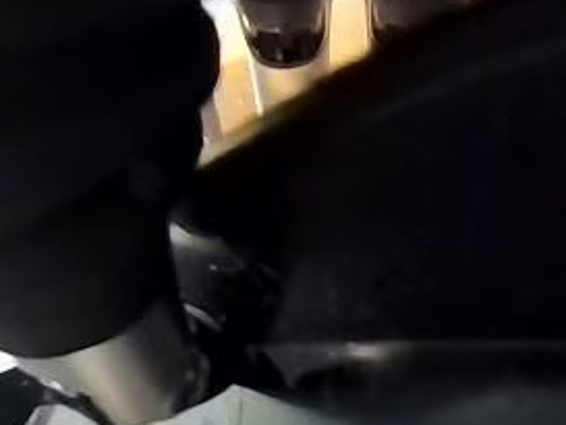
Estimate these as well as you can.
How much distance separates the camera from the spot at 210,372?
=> It's about 12.7 cm away.
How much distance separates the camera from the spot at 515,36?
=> It's about 10.5 cm away.
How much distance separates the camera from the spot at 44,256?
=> It's about 7.7 cm away.
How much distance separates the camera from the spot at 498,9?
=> It's about 10.6 cm away.
